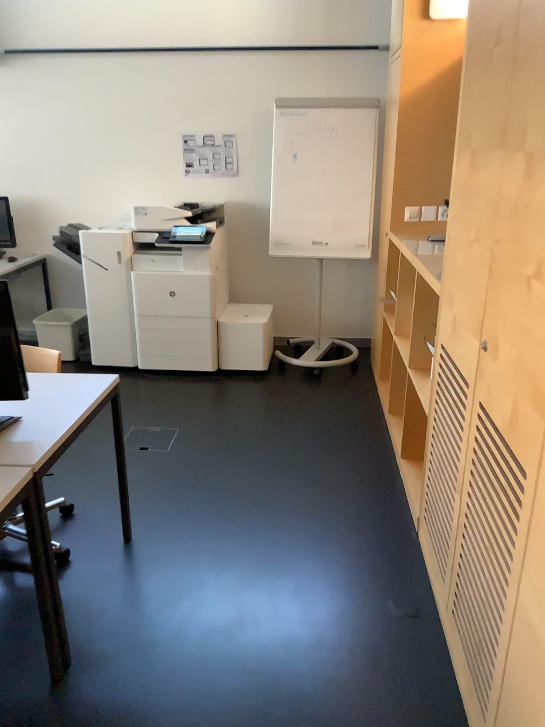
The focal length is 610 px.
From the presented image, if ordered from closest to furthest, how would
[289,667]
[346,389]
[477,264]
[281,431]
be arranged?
[477,264], [289,667], [281,431], [346,389]

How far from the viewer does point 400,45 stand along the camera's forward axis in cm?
357

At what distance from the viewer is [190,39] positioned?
4324 mm

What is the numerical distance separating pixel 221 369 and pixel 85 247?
1.27 meters

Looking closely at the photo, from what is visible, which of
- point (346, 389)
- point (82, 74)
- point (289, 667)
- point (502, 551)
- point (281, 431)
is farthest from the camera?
point (82, 74)

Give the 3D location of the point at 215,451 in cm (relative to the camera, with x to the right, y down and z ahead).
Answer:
(-30, 51, 324)

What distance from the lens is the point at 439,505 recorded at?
2.15 metres

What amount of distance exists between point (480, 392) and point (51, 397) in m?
1.39

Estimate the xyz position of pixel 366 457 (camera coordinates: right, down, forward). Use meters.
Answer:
(0.50, 0.54, 3.19)

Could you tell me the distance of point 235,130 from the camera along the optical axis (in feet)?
14.8

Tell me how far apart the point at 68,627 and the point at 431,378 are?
160 cm

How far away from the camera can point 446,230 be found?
2141 millimetres

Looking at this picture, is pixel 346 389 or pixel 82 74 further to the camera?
pixel 82 74

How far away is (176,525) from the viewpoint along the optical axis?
259cm

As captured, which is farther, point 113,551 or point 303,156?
point 303,156

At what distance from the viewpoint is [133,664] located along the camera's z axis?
1898mm

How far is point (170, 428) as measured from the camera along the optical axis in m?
3.49

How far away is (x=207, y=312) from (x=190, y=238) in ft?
1.68

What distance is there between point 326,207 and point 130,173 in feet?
5.15

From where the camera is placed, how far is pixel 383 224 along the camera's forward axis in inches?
162

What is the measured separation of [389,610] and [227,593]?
0.58 m

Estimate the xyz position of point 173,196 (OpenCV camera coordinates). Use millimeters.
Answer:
(-761, -1236, 4699)
